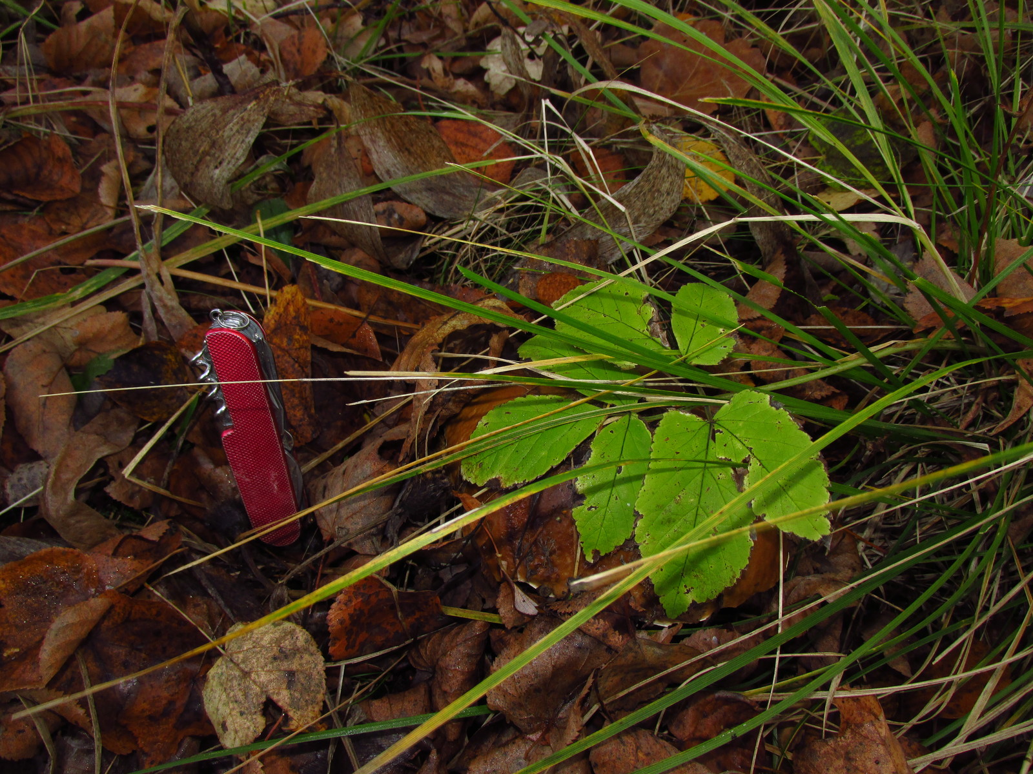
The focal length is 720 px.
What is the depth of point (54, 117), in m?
0.360
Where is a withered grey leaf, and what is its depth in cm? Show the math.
Position in the image: (411, 156)
Opposite edges: (349, 88), (468, 214)
Size in pixels = √((468 - 349)² + (214 - 88)²) = 173 px
True size ≈ 8.0 cm
Depth = focal length · true size / size in pixels = 720 · 8.0 / 173 = 33.3 cm
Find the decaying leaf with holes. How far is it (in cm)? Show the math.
Position in the image: (263, 679)
Opposite edges: (212, 722), (315, 643)
Size in pixels = √((315 - 212)² + (722 - 643)²) = 130 px
True size ≈ 4.5 cm
Depth = focal length · true size / size in pixels = 720 · 4.5 / 130 = 24.9 cm
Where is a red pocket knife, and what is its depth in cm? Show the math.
Position in the image: (252, 421)
Opposite edges: (223, 312), (285, 545)
Size in pixels = √((285 - 223)² + (545 - 312)²) = 241 px
True size ≈ 8.9 cm
Depth = focal length · true size / size in pixels = 720 · 8.9 / 241 = 26.6 cm
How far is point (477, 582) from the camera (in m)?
0.266
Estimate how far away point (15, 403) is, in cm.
30.1
